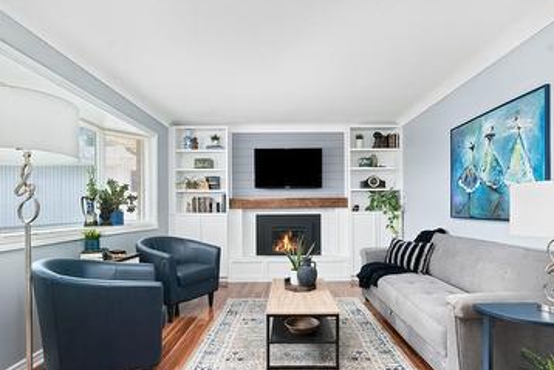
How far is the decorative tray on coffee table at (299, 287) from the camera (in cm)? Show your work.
Opposite edges: (283, 282), (316, 289)
Physical span ≈ 29.3 cm
Span in pixels = √((316 − 283)² + (289 − 282)²) = 34 px
Focal length ≈ 350 px
Distance = focal length × physical span ÷ span in pixels = 350 × 29.3 ÷ 34 = 301.6 cm
